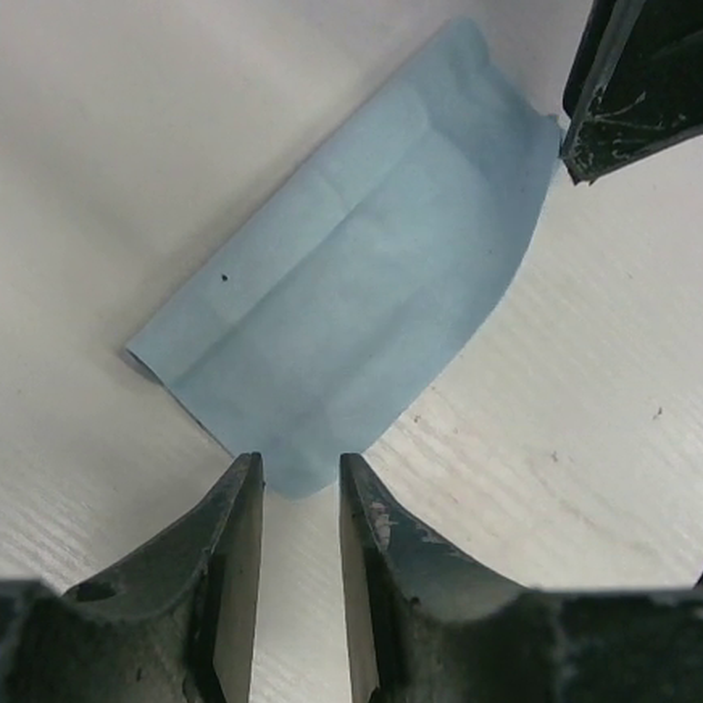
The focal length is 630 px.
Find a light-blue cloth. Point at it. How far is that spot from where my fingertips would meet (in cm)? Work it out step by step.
Where the fingertips would meet: pixel (298, 467), depth ≈ 14.9 cm
Light-blue cloth: pixel (353, 286), depth ≈ 17.5 cm
Forward = object depth - fingertip depth = 17.5 - 14.9 = 2.6 cm
Right of the fingertips ≈ 1.5 cm
Down from the fingertips ≈ -4.7 cm
Straight-line distance = √(forward² + right² + down²) = √(2.6² + 1.5² + (-4.7)²) = 5.6 cm
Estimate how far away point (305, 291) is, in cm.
17.1
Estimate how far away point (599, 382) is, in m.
0.191
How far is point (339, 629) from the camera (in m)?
0.169
